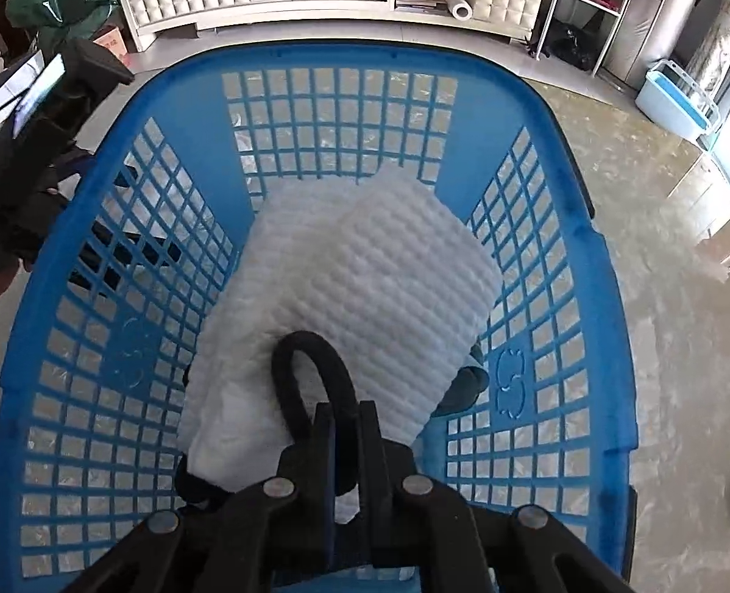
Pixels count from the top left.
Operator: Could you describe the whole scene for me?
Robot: A blue plastic basket with lattice sides fills most of the view, with a white quilted cloth and a few dark items inside and a black gripper holding a dark loop over them. The basket is on a shiny, marbled floor, with pale tufted furniture at the back and a smaller light blue basket or tub at the upper right. Another black device can be seen at the left edge.
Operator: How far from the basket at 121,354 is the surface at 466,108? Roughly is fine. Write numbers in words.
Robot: nineteen centimetres
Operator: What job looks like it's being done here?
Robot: Handling laundry in a basket
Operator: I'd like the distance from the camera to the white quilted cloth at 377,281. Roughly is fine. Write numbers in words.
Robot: thirteen centimetres
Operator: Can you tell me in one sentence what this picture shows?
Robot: A black gripper reaches into a blue plastic laundry basket that holds a folded white textured cloth and some darker items.
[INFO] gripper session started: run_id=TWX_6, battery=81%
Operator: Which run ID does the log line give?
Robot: The run ID is TWX_6.
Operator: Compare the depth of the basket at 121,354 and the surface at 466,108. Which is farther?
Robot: the surface at 466,108
